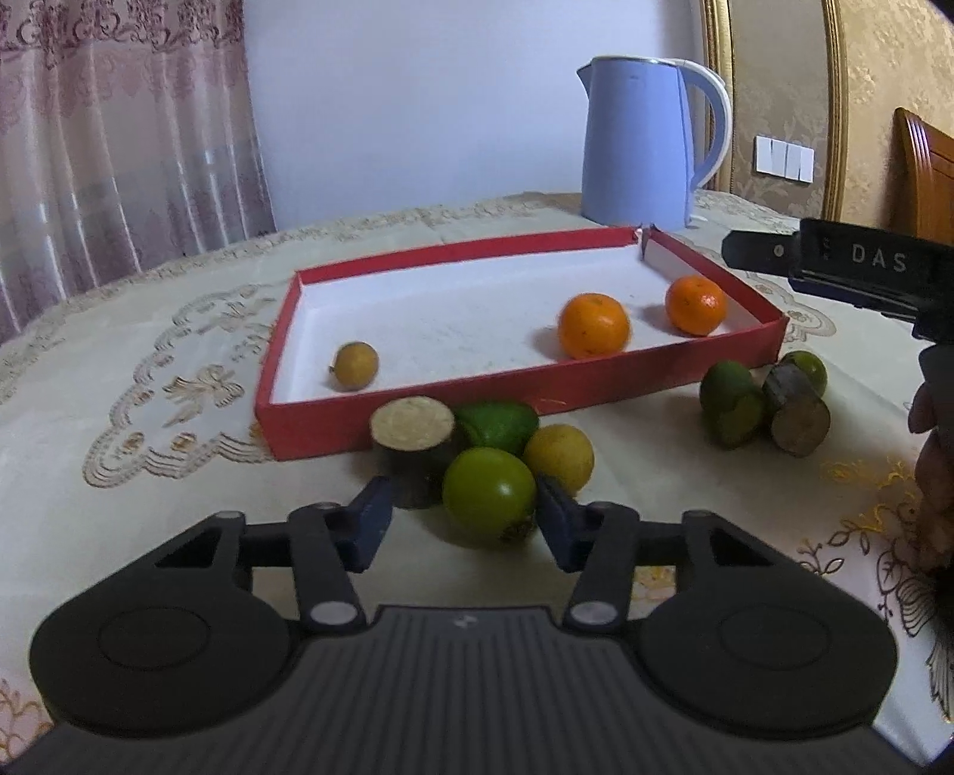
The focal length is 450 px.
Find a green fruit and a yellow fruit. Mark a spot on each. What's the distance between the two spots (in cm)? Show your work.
Green fruit: pixel (488, 488), depth ≈ 14.1 cm
Yellow fruit: pixel (558, 450), depth ≈ 16.5 cm
Difference in the image plane ≈ 2.9 cm
Depth difference = 16.5 − 14.1 = 2.4 cm
Straight-line distance = √(difference in the image plane² + depth difference²) = √(2.9² + 2.4²) = 3.8 cm
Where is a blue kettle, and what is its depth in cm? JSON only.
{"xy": [641, 173], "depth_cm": 46.8}
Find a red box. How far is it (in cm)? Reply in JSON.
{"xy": [442, 302], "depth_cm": 33.2}
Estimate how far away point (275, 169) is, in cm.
112.9
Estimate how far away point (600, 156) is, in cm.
48.5
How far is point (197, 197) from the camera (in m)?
0.966
